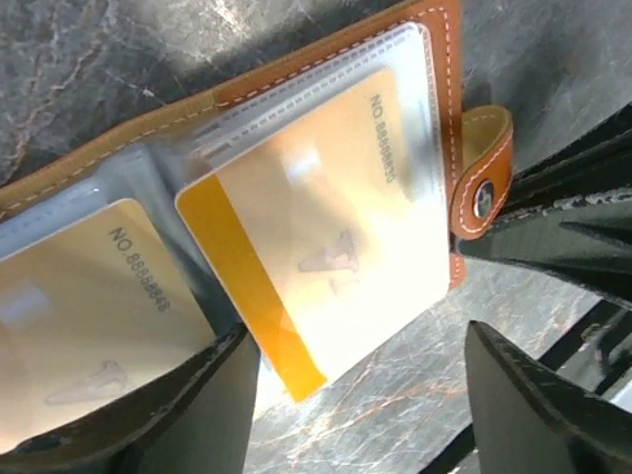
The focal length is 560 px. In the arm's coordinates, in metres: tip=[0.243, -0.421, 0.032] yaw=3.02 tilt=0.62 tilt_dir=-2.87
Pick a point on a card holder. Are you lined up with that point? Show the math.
Card holder: at (474, 131)
Spot straight below the gripper: (349, 319)
Gap right in the picture ≈ 0.043 m
Gap up in the picture ≈ 0.043 m
Picture right, in the arm's axes = (cos(yaw), sin(yaw)) = (cos(3.02), sin(3.02)) = (-0.993, 0.121)
Picture up, in the arm's axes = (-sin(yaw), cos(yaw)) = (-0.121, -0.993)
Move = gap right × picture right + gap up × picture up = 0.043 × (-0.993, 0.121) + 0.043 × (-0.121, -0.993) = (-0.048, -0.037) m
Goal = tip + move = (0.243, -0.421) + (-0.048, -0.037) = (0.195, -0.458) m
Distance to move = √((-0.048)² + (-0.037)²) = 0.061 m
Lined up (within 0.02 m)? 0.061 ≥ 0.02, so no
